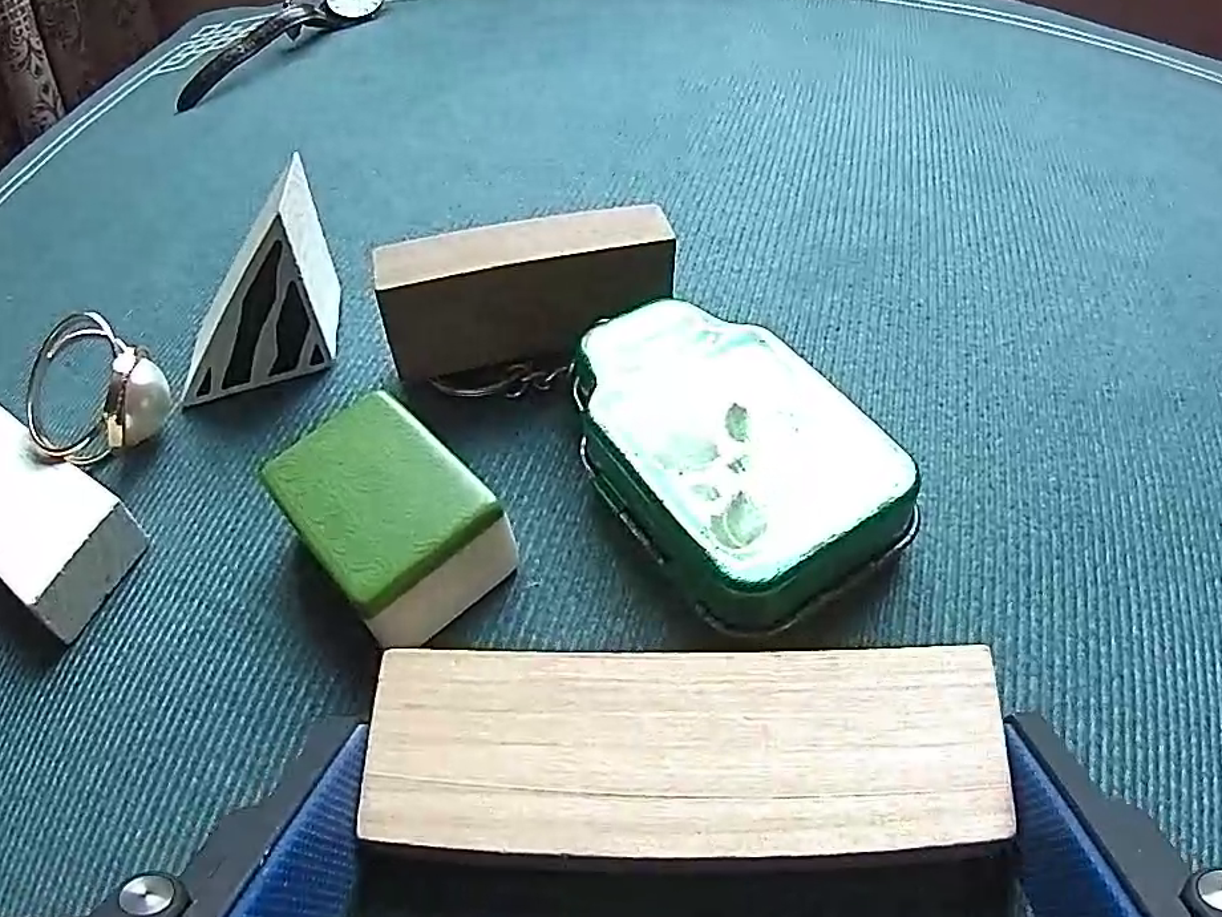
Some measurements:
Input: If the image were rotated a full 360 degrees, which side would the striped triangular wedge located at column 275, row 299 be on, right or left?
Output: left
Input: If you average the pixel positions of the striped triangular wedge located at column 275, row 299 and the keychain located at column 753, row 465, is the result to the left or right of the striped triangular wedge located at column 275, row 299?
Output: right
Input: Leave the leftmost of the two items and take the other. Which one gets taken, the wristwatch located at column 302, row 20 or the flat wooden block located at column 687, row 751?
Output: the flat wooden block
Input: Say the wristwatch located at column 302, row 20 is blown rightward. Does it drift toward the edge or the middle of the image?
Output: the middle
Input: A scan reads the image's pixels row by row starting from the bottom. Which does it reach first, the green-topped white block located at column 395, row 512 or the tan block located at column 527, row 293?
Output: the green-topped white block
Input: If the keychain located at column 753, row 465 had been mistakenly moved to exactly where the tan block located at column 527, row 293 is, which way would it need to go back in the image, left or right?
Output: right
